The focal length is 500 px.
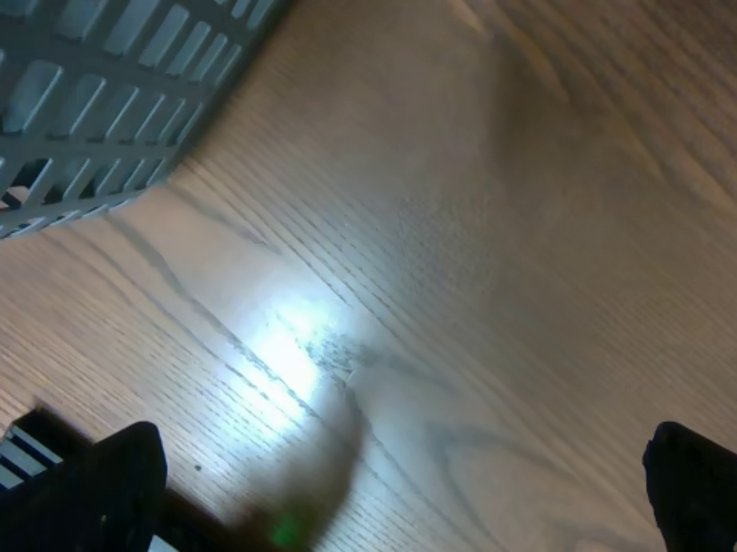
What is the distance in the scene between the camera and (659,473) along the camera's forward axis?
8.4 centimetres

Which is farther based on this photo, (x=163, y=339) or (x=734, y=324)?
(x=163, y=339)

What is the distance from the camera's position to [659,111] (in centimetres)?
28.1

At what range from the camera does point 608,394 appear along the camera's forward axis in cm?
31.5

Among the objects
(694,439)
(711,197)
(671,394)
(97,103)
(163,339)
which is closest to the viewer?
(694,439)

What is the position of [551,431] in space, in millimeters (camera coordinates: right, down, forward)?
(123, 104, 325)

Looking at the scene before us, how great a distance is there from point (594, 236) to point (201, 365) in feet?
0.901

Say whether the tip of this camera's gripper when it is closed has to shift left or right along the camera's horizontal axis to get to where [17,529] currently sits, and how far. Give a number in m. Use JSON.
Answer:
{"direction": "left", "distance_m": 0.051}

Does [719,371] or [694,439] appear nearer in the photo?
[694,439]

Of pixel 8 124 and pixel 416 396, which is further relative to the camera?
pixel 416 396

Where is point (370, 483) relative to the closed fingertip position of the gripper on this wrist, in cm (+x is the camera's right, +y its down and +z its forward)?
(-0.3, 11.3, 25.6)

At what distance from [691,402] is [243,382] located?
299 mm

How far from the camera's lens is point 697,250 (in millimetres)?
291

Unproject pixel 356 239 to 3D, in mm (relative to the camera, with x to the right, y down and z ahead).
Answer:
(-7, -23, 321)

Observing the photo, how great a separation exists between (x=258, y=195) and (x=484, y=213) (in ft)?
0.472

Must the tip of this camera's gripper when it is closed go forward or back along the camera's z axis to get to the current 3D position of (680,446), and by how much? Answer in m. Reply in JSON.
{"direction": "back", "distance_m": 0.017}

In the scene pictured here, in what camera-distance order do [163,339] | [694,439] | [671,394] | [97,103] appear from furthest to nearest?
[163,339] > [671,394] > [97,103] > [694,439]

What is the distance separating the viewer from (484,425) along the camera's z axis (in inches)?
13.05

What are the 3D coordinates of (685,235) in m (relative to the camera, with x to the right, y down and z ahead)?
(0.194, -0.025, 0.291)

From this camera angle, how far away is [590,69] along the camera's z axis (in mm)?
283

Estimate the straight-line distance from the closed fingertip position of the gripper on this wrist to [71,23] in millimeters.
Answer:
156

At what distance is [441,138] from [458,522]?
0.862ft

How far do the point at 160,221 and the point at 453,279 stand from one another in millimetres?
196

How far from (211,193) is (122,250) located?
0.247ft

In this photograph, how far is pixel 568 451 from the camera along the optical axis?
326 mm

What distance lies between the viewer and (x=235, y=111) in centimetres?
31.7

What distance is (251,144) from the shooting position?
319mm
